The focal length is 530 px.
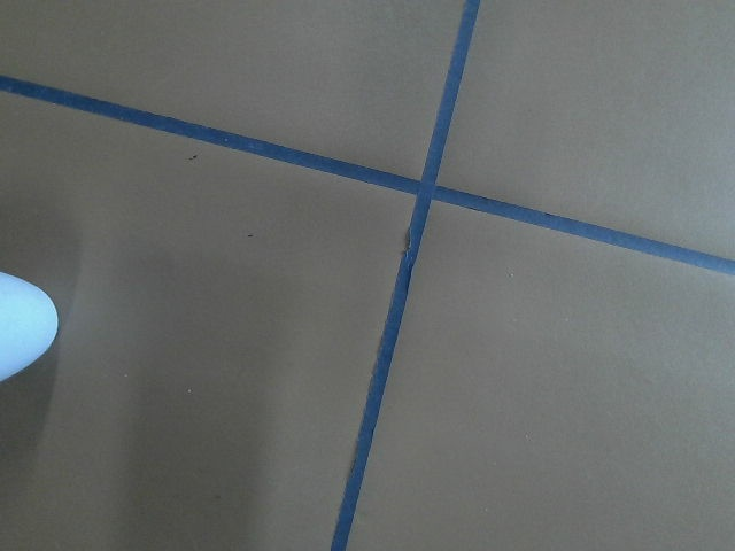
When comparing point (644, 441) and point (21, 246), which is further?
point (644, 441)

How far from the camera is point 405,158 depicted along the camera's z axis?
1.212 ft

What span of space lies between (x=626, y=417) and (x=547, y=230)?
145mm

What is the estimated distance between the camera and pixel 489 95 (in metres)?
0.374

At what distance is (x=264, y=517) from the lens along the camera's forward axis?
1.183 ft

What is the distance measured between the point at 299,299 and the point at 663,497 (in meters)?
0.295

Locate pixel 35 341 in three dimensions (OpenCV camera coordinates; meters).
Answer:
(-0.203, 0.041, 0.322)

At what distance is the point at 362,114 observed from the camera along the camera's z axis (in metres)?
0.368

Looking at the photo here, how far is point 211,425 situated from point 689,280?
1.152 ft

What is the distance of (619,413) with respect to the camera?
377 millimetres

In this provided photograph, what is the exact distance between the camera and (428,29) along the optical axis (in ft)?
1.219

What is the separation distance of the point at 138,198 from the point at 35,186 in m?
0.068

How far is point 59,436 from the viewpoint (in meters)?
0.353

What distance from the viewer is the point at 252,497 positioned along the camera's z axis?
0.360 meters

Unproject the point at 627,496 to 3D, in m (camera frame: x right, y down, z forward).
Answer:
(0.184, 0.158, 0.376)

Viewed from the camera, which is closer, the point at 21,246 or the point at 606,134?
the point at 21,246

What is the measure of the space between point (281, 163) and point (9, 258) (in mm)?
191

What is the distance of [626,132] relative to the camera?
37.9 cm

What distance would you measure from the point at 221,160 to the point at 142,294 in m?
0.105

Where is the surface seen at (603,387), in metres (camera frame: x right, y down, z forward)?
(0.166, 0.081, 0.376)
